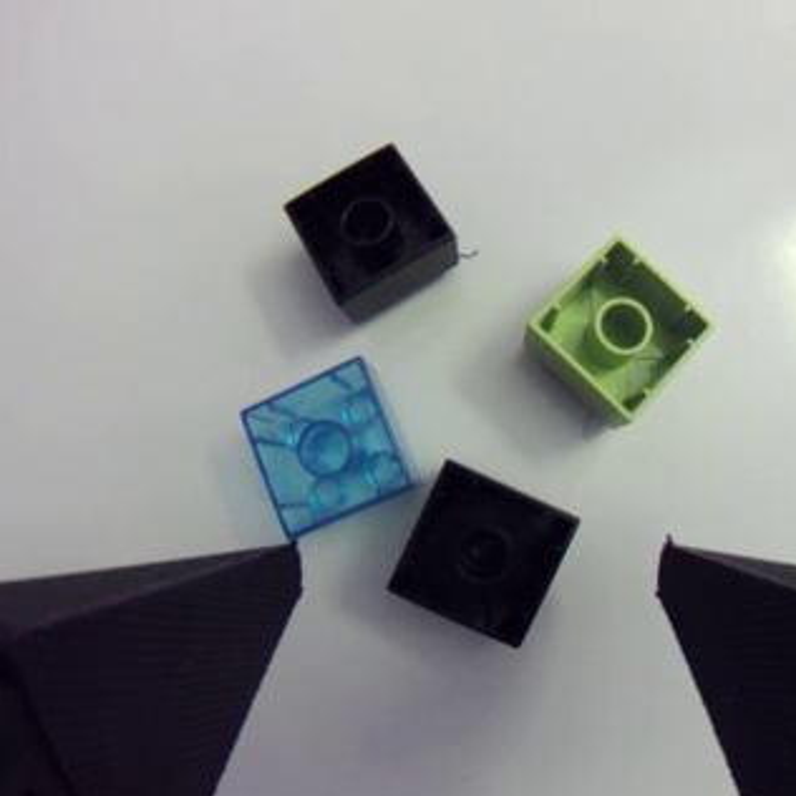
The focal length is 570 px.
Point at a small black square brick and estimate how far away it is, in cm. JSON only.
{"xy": [487, 545], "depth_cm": 12.1}
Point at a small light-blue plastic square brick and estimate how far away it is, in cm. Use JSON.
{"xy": [336, 469], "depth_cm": 12.3}
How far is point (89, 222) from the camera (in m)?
0.155
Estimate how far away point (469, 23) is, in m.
0.159
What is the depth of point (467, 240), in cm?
14.9
